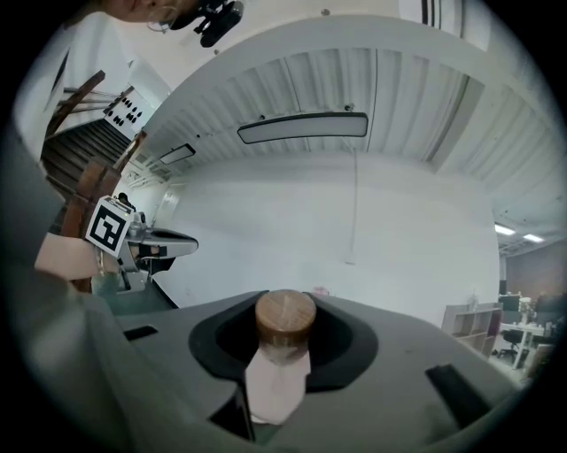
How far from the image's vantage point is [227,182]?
1.948 m

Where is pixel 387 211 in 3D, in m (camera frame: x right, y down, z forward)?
(0.990, -0.121, 1.096)

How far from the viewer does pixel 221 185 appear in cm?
197.4

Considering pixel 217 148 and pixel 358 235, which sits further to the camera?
pixel 217 148

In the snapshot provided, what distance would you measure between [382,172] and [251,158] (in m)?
1.844

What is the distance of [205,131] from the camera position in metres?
1.641

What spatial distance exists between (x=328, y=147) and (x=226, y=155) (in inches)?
68.83

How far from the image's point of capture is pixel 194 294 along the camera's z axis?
56.82 inches

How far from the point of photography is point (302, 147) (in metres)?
1.666

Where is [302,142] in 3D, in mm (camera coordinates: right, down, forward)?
(236, -1082, 1580)

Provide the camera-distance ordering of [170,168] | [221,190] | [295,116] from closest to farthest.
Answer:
[295,116], [221,190], [170,168]

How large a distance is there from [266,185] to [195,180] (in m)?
1.763

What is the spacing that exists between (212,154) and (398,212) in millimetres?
2974

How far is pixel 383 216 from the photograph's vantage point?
43.28 inches

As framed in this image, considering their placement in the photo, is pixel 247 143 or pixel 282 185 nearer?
pixel 247 143

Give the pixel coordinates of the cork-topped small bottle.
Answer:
(282, 354)

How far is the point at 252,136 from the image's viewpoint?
1.212m

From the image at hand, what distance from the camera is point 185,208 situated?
2.125 meters
